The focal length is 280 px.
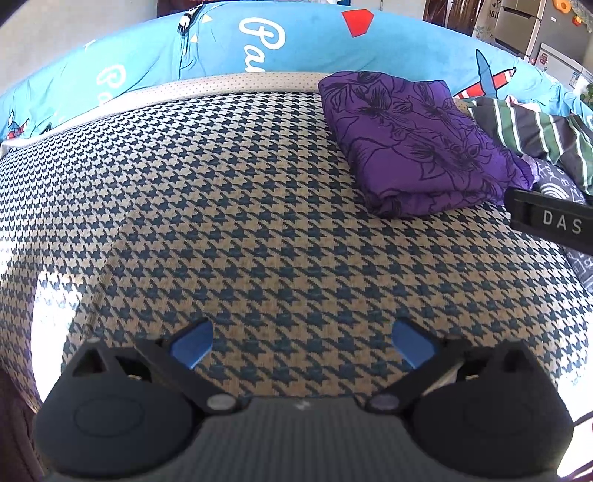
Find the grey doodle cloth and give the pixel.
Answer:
(556, 181)

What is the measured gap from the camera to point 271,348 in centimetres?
20.1

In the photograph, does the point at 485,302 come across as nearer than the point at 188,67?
Yes

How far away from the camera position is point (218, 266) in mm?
242

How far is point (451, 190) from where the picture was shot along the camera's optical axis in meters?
0.25

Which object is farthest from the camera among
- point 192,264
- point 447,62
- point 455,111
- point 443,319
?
point 447,62

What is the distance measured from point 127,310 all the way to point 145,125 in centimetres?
32.7

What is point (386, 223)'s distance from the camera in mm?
274

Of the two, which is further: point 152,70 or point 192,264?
point 152,70

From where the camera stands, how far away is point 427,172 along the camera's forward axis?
0.24m

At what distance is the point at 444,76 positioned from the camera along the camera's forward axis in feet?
1.34

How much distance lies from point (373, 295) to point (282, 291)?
0.08 meters

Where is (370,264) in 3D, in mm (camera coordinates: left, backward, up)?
(-61, -246, -8)

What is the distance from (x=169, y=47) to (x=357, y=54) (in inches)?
13.78

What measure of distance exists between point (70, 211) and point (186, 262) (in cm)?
22.4

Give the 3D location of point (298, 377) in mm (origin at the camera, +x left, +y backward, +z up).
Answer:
(4, -189, -90)

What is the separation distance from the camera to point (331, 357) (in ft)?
0.65

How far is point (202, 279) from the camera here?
0.768 feet
